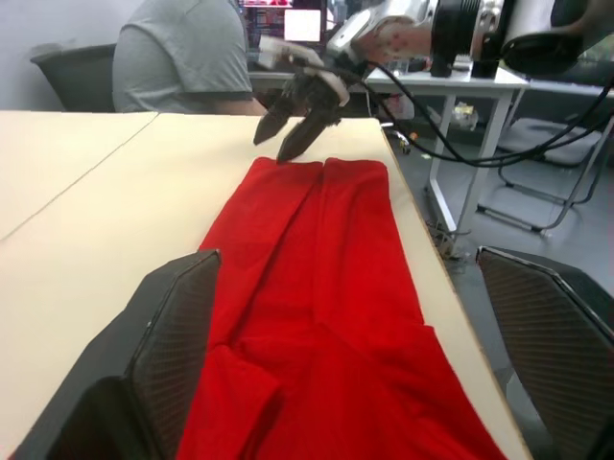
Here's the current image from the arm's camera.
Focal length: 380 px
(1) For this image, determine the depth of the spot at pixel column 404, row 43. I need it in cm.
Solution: 38.1
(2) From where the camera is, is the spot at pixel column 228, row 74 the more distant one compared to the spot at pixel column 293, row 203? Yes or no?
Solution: Yes
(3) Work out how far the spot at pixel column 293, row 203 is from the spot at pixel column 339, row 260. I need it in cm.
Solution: 10.4
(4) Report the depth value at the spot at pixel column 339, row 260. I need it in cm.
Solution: 30.8
